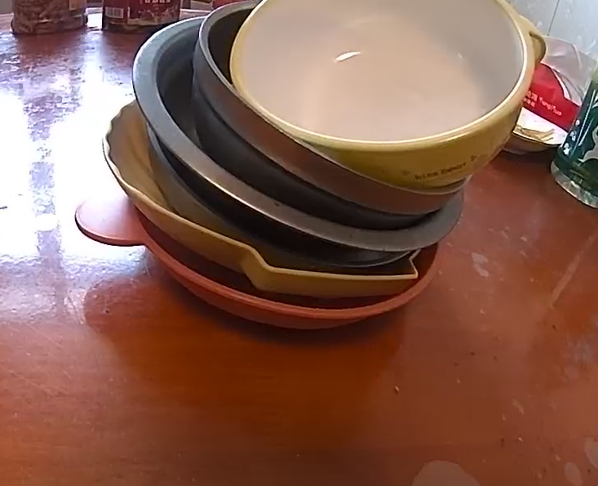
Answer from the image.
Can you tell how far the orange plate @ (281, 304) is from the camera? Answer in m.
0.163 m.
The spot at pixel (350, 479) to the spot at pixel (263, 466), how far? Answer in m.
0.029 m.
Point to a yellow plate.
(265, 267)
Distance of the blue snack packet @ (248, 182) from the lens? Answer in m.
No blue snack packet in view, so I can't say.
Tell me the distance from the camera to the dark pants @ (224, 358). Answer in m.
This photo doesn't show any dark pants.
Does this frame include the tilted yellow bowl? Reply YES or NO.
YES.
